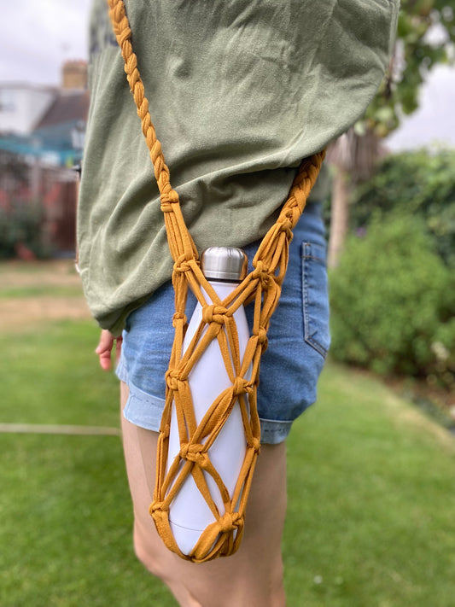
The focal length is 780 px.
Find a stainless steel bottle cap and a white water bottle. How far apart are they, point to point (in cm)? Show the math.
Stainless steel bottle cap: at (224, 264), depth ≈ 68.6 cm
White water bottle: at (202, 398), depth ≈ 68.2 cm
Difference in the image plane ≈ 11.9 cm
Depth difference = 68.6 − 68.2 = 0.4 cm
Straight-line distance = √(difference in the image plane² + depth difference²) = √(11.9² + 0.4²) = 11.9 cm
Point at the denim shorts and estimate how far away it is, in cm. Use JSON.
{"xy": [277, 359], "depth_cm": 73.7}
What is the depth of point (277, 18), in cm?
70.5
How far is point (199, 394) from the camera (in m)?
0.682
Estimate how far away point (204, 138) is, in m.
0.707
